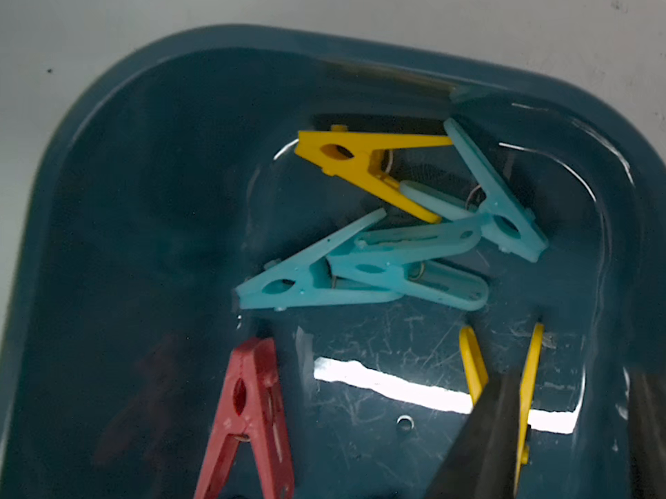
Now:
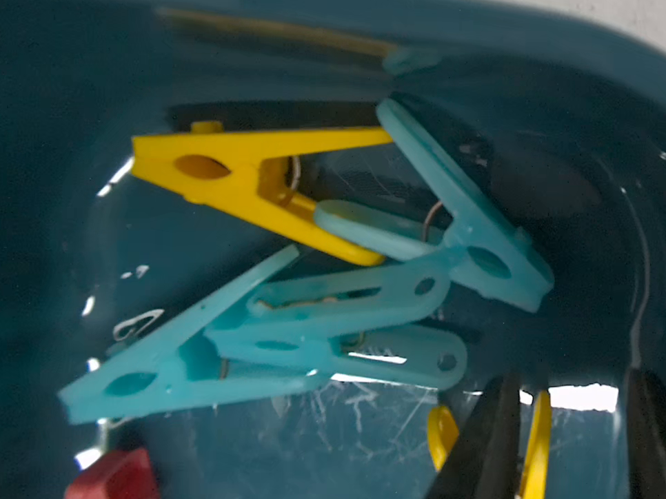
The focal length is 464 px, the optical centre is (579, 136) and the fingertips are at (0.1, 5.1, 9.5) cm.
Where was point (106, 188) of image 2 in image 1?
[274, 161]
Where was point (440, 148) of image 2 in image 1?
[480, 151]
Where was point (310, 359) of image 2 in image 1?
[390, 281]
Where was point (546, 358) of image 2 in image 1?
[540, 297]
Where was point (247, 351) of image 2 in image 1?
[351, 272]
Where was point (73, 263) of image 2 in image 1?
[251, 206]
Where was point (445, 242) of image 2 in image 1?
[479, 210]
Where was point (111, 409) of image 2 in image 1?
[266, 302]
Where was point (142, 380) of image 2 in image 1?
[286, 284]
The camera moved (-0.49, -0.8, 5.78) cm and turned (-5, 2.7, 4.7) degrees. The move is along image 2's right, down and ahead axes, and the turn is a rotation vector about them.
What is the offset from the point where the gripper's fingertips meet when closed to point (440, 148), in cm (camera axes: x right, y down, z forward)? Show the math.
Match in image 1: (480, 151)
Lens distortion: small
Without the rotation = (480, 151) rotated by (5, -2.7, -4.7) degrees = (457, 120)
Shift in y = 120 - 148 = -28 px
Pixels from centre = 120 - 136 = -16 px
Depth = (focal length * move down - pixels from centre * move ahead) / shift = (464 * (-0.8) - (-16) * 5.78) / (-28) = (-371.2 - (-92.48)) / (-28) = -278.72 / (-28) = 10.0 cm
Right of the camera = (x - centre x) * depth / focal length = (440 - 579) * 10.0 / 464 = -3.0 cm
Down from the camera = (y - centre y) * depth / focal length = (148 - 136) * 10.0 / 464 = 0.3 cm
Offset = (right, down, depth) - fingertips = (-3.0, 0.3, 10.0) - (0.1, 5.1, 9.5) = (-3.1, -4.8, 0.5) cm
If I closed now, would that point be between the fingertips? no
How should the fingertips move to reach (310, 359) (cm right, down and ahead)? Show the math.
Match in image 1: (390, 281)
Lens distortion: small
Without the rotation = (390, 281) rotated by (5, -2.7, -4.7) degrees = (380, 256)
Shift in y = 256 - 359 = -103 px
Pixels from centre = 256 - 136 = 120 px
Depth = (focal length * move down - pixels from centre * move ahead) / shift = (464 * (-0.8) - 120 * 5.78) / (-103) = (-371.2 - 693.6) / (-103) = -1064.8 / (-103) = 10.3 cm
Right of the camera ≈ -6.0 cm
Down from the camera ≈ 4.6 cm
Offset = (right, down, depth) - fingertips = (-6.0, 4.6, 10.3) - (0.1, 5.1, 9.5) = (-6.1, -0.5, 0.8) cm
If I closed now, would that point be between the fingertips? no
